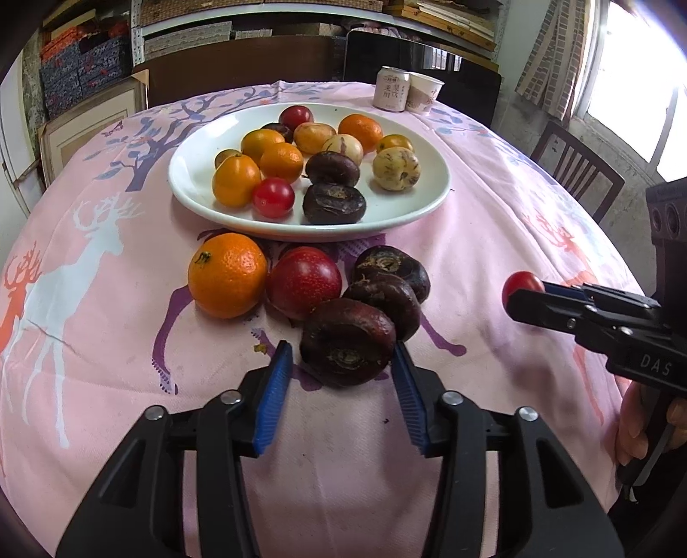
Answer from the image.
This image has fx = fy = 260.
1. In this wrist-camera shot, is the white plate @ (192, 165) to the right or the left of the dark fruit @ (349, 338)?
left
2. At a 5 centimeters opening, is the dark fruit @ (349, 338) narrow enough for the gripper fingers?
yep
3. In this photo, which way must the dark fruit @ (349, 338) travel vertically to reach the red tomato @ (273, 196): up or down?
up
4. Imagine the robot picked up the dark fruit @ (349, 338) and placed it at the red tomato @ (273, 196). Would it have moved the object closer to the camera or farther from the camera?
farther
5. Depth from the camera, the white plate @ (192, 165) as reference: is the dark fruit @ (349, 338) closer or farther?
closer
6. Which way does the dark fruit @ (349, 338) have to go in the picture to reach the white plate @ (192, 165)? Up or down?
up
